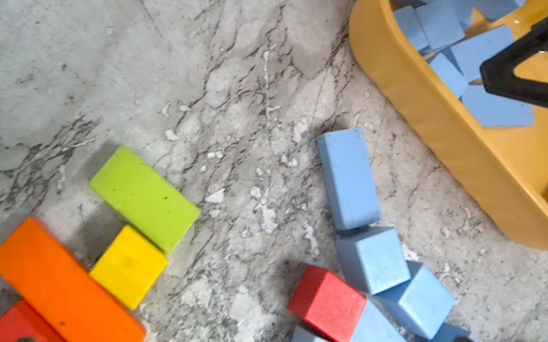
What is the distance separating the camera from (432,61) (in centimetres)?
29.3

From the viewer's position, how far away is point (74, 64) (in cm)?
23.3

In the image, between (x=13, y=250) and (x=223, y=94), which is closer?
(x=13, y=250)

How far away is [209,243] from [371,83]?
15.5 cm

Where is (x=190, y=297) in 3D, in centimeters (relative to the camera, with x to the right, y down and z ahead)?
(-5.0, 6.8, 24.5)

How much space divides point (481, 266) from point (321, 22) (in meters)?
0.195

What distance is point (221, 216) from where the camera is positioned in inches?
10.02

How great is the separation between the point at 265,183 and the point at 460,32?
0.539 feet

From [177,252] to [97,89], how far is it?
0.103 metres

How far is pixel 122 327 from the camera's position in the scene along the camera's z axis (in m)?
0.219

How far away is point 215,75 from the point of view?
260 millimetres

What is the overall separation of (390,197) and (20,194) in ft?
0.763

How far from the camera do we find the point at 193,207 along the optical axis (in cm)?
23.6

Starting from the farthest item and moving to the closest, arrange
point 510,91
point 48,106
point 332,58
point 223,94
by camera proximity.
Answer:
point 332,58
point 223,94
point 48,106
point 510,91

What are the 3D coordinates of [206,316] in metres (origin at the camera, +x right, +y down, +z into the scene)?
(-0.041, 0.079, 0.247)

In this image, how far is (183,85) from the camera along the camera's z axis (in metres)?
0.253

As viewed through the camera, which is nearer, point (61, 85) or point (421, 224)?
point (61, 85)

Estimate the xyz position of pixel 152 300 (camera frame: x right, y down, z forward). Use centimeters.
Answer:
(-7.0, 6.8, 23.8)

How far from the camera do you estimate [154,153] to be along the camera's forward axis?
0.244 meters

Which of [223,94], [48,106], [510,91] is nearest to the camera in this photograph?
[510,91]

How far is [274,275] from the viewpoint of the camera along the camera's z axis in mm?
262

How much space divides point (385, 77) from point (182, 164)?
5.61 inches
